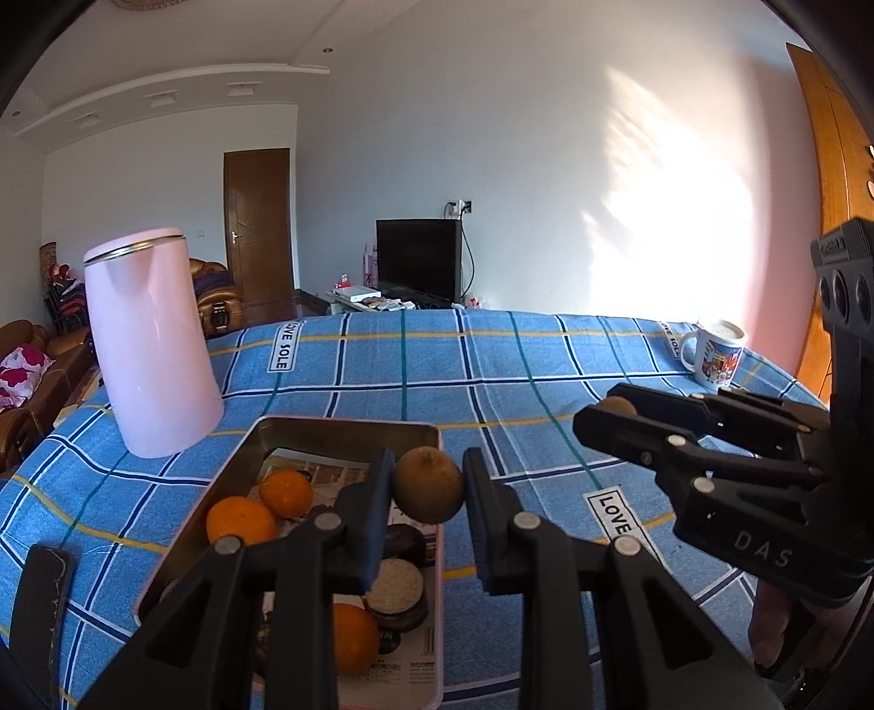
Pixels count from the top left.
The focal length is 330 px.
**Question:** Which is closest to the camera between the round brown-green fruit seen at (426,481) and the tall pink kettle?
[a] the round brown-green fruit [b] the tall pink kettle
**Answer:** a

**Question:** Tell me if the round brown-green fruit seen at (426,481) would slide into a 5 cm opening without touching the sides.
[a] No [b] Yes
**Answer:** b

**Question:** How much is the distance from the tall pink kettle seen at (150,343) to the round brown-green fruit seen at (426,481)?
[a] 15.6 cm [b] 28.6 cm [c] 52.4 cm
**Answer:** b

